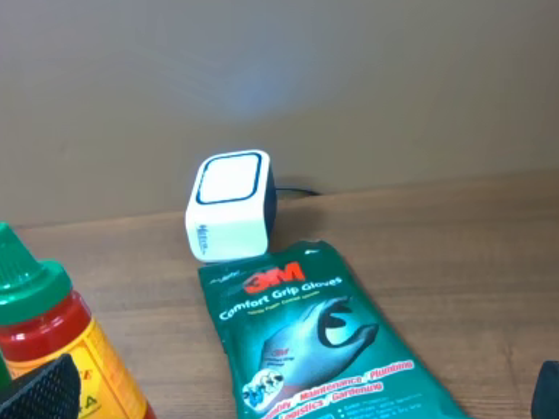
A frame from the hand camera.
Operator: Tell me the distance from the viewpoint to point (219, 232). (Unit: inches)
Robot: 20.2in.
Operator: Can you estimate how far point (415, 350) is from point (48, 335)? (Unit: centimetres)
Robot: 24.7cm.
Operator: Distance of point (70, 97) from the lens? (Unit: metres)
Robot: 0.644m.
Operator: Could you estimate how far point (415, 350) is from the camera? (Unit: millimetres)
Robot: 349mm.
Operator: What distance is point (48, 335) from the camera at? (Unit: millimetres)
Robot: 236mm.
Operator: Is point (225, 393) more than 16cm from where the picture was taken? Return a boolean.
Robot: True
